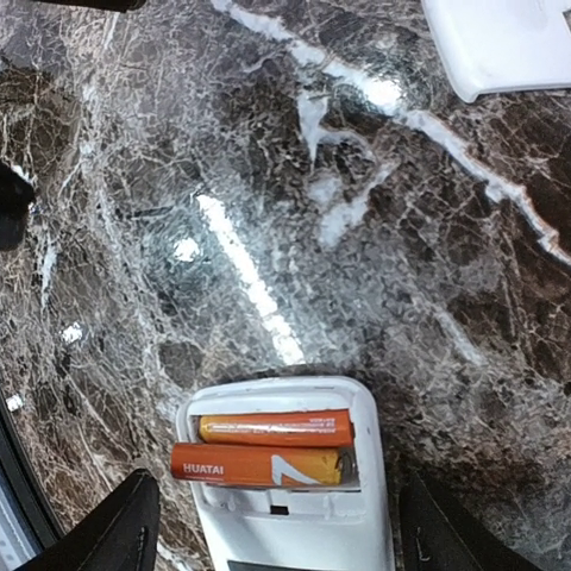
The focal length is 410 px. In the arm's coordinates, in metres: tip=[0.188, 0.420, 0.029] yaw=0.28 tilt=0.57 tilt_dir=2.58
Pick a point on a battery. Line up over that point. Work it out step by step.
Battery: at (321, 428)
Where the gripper would land: (281, 493)
Gap right in the picture ≈ 0.010 m
Gap up in the picture ≈ 0.019 m
Picture right, in the arm's axes = (cos(yaw), sin(yaw)) = (cos(0.28), sin(0.28)) = (0.961, 0.276)
Picture up, in the arm's axes = (-sin(yaw), cos(yaw)) = (-0.276, 0.961)
Move = gap right · picture right + gap up · picture up = 0.010 · (0.961, 0.276) + 0.019 · (-0.276, 0.961) = (0.004, 0.021) m
Goal = tip + move = (0.188, 0.420) + (0.004, 0.021) = (0.192, 0.441) m
Distance to move = √(0.004² + 0.021²) = 0.021 m
Lined up before the move (within 0.02 m)? 0.021 ≥ 0.02, so no
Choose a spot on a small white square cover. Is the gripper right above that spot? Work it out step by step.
Small white square cover: at (499, 46)
Where the gripper would land: (281, 493)
Gap right in the picture ≈ 0.054 m
Gap up in the picture ≈ 0.109 m
Picture right, in the arm's axes = (cos(yaw), sin(yaw)) = (cos(0.28), sin(0.28)) = (0.961, 0.276)
Picture up, in the arm's axes = (-sin(yaw), cos(yaw)) = (-0.276, 0.961)
Move = gap right · picture right + gap up · picture up = 0.054 · (0.961, 0.276) + 0.109 · (-0.276, 0.961) = (0.022, 0.120) m
Goal = tip + move = (0.188, 0.420) + (0.022, 0.120) = (0.210, 0.540) m
Distance to move = √(0.022² + 0.120²) = 0.122 m
Lined up (within 0.02 m)? 0.122 ≥ 0.02, so no
